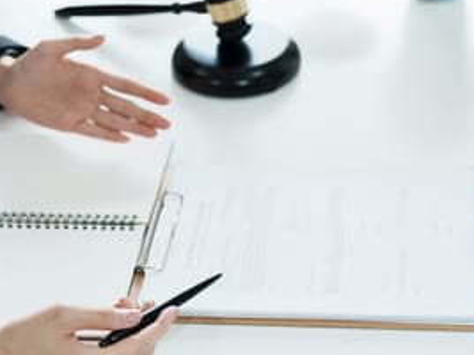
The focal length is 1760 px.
Find the depth of the clipboard clip @ (160, 233). Answer in metres. Leave out the unit. 1.3
What's the straight distance from the clipboard clip @ (160, 233) over to the black pen @ (157, 313) (metres)? Leave out the unit. 0.1
